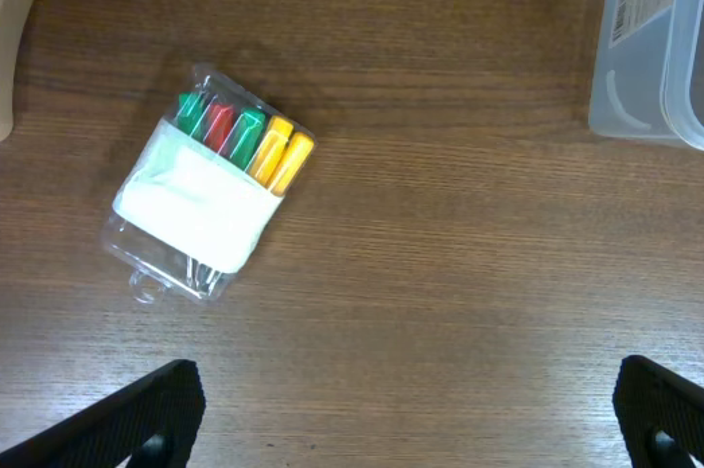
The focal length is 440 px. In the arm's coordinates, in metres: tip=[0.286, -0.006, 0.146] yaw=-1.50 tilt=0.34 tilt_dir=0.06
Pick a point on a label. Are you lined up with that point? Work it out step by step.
Label: pixel (636, 4)
Where the gripper would land: (409, 254)
Offset right in the image ≈ 0.104 m
Offset up in the image ≈ 0.125 m
Image right, in the arm's axes = (cos(yaw), sin(yaw)) = (cos(-1.50), sin(-1.50)) = (0.071, -0.997)
Image up, in the arm's axes = (-sin(yaw), cos(yaw)) = (0.997, 0.071)
Move = offset right · image right + offset up · image up = 0.104 · (0.071, -0.997) + 0.125 · (0.997, 0.071) = (0.132, -0.095) m
Target = tip + move = (0.286, -0.006) + (0.132, -0.095) = (0.418, -0.101) m
Distance to move = √(0.132² + (-0.095)²) = 0.163 m
Lined up (within 0.02 m)? 0.163 ≥ 0.02, so no
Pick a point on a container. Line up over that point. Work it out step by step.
Container: pixel (226, 152)
Where the gripper would land: (409, 254)
Offset right in the image ≈ -0.092 m
Offset up in the image ≈ 0.057 m
Image right, in the arm's axes = (cos(yaw), sin(yaw)) = (cos(-1.50), sin(-1.50)) = (0.071, -0.997)
Image up, in the arm's axes = (-sin(yaw), cos(yaw)) = (0.997, 0.071)
Move = offset right · image right + offset up · image up = -0.092 · (0.071, -0.997) + 0.057 · (0.997, 0.071) = (0.050, 0.096) m
Target = tip + move = (0.286, -0.006) + (0.050, 0.096) = (0.336, 0.090) m
Distance to move = √(0.050² + 0.096²) = 0.108 m
Lined up before the move (within 0.02 m)? 0.108 ≥ 0.02, so no
